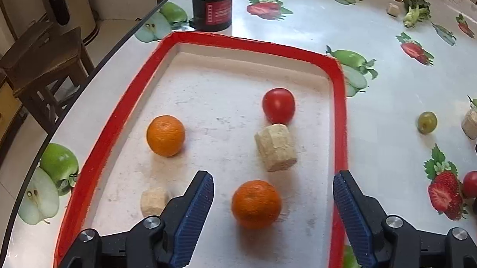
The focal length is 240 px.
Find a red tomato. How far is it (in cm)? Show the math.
Location: (279, 105)
Edges: (261, 106), (295, 106)
Size in pixels = 295 - 261 = 34 px
Actual size ≈ 3.1 cm
Depth = focal length · actual size / size in pixels = 240 · 3.1 / 34 = 21.9 cm
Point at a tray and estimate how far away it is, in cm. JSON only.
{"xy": [339, 107], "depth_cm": 23.0}
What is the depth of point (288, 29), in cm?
33.7
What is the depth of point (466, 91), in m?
0.32
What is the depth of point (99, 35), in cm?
146.8
